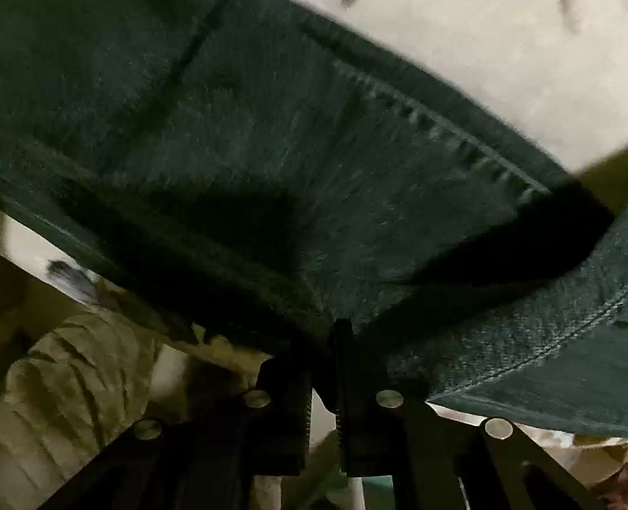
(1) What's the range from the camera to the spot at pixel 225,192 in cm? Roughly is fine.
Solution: 11 cm.
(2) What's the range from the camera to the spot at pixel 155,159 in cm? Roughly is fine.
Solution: 11 cm.
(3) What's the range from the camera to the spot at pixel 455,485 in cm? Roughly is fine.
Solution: 5 cm.
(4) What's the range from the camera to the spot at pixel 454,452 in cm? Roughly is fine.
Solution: 7 cm.
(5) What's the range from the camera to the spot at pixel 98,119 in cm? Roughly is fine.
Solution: 10 cm.
